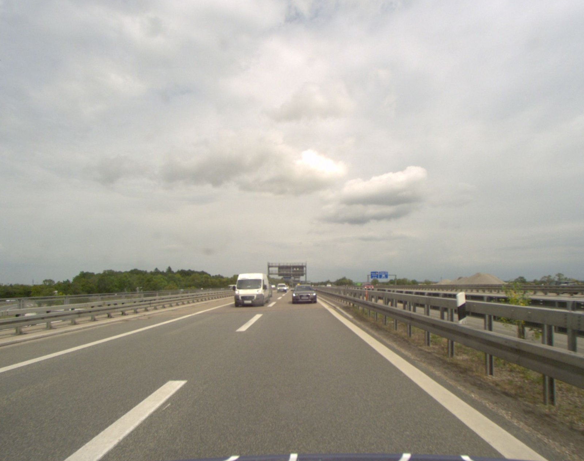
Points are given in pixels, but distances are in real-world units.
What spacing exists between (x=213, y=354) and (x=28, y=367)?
154 inches

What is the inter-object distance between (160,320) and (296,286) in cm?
1516

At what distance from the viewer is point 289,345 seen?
8.66 metres

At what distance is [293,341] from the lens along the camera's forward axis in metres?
9.05

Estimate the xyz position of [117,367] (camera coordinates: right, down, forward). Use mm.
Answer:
(-3724, 2891, 6733)

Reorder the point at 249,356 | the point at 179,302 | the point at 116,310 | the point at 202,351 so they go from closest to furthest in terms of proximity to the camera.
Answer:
1. the point at 249,356
2. the point at 202,351
3. the point at 116,310
4. the point at 179,302

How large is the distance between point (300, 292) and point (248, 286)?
15.3ft

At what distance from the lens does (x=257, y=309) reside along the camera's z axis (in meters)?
20.7

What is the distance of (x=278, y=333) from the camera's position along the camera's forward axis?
10.8m

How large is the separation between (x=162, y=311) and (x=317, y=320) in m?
11.8

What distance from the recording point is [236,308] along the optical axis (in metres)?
22.0

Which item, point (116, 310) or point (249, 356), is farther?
point (116, 310)

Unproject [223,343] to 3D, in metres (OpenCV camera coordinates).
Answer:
(-1.95, 3.21, 9.08)

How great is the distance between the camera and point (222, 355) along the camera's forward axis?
756 centimetres

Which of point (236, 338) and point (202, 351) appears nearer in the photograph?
point (202, 351)

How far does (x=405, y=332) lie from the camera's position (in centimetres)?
925

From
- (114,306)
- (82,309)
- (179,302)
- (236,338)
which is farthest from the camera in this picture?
(179,302)

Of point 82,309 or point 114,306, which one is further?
point 114,306

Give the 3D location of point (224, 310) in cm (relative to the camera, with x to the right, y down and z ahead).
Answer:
(-439, 520, 2117)

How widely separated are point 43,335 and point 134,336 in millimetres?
3254

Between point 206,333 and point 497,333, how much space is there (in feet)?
30.1

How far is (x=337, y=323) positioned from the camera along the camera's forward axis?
38.6ft

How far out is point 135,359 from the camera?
7430 millimetres
